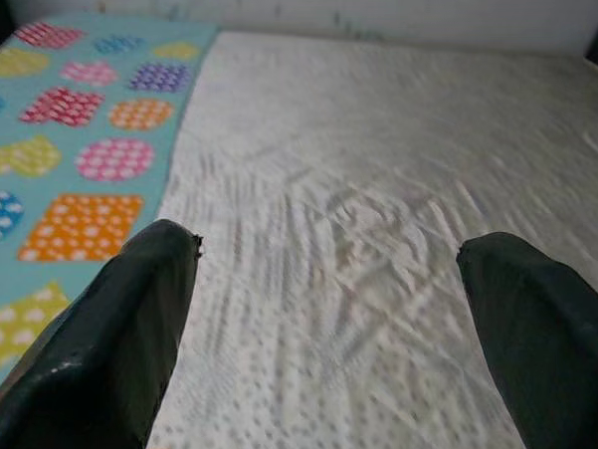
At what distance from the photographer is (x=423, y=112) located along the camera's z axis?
926 mm

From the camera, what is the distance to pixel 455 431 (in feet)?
1.319

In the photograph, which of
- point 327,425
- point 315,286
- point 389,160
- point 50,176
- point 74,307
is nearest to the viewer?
point 74,307

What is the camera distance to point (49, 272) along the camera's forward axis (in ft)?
1.650

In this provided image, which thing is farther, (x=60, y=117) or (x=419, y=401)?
(x=60, y=117)

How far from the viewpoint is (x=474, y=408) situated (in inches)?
16.57

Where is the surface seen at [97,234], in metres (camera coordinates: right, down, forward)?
(-0.277, 0.014, 0.557)

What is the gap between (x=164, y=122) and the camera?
78.6 cm

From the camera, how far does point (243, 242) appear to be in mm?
568

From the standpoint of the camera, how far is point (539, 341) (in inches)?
2.84

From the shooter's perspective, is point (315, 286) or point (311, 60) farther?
point (311, 60)

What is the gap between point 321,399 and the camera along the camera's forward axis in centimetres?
41.4

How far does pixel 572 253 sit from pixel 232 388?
0.539 m

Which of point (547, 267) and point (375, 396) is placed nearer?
point (547, 267)

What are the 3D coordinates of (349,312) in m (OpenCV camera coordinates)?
(0.062, 0.107, 0.498)

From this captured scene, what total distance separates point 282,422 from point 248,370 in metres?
0.064

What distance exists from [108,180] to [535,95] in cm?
105.3

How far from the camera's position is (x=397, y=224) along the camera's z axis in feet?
2.057

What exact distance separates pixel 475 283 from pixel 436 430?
0.369 meters

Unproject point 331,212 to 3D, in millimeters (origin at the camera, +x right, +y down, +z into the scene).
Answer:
(52, -19, 633)

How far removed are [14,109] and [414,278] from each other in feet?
2.587

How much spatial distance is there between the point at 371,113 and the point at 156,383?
34.76 inches

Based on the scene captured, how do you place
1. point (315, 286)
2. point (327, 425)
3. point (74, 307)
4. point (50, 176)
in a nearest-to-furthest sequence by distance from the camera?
point (74, 307) → point (327, 425) → point (315, 286) → point (50, 176)
